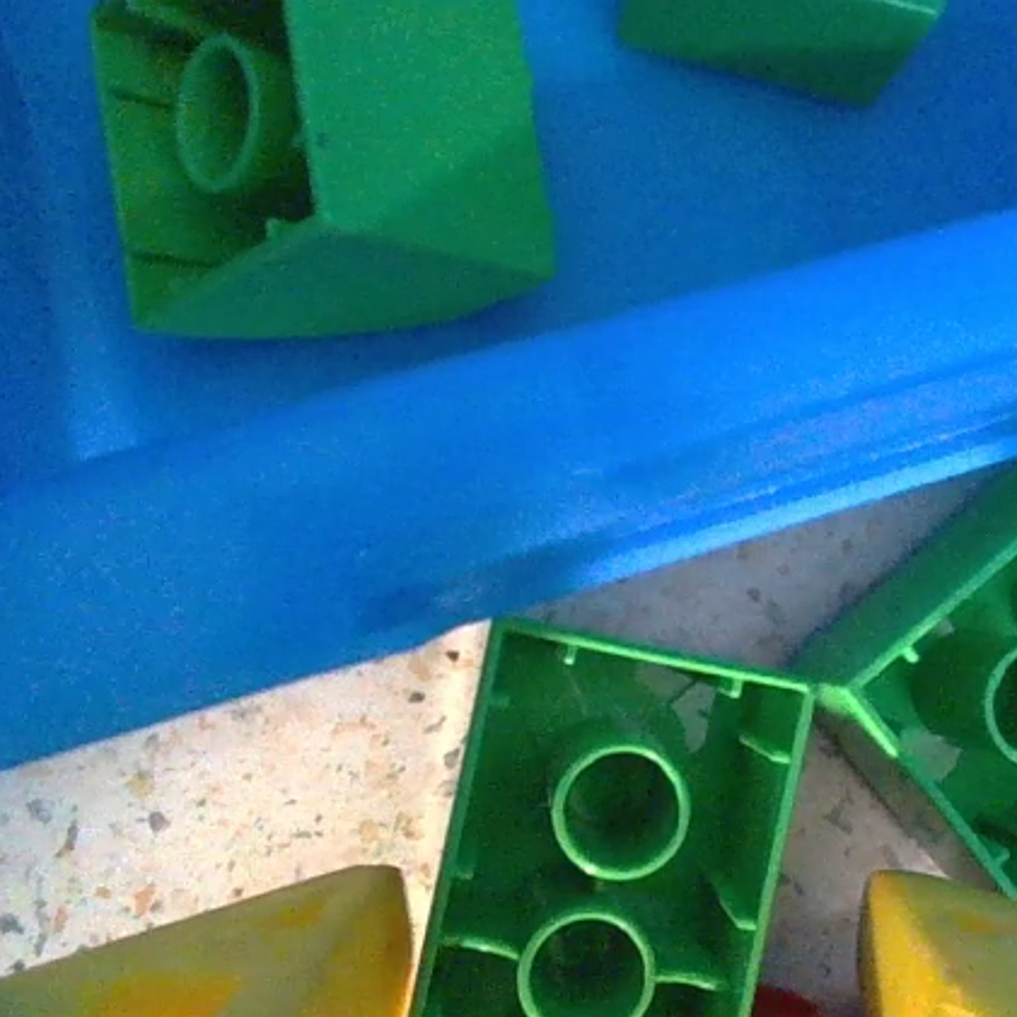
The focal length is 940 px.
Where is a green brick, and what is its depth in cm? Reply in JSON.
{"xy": [829, 47], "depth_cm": 10.1}
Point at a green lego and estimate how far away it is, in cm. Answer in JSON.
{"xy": [324, 165], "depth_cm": 7.4}
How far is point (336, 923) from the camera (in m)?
0.076
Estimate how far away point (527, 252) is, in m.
0.094
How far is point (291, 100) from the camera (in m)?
0.082
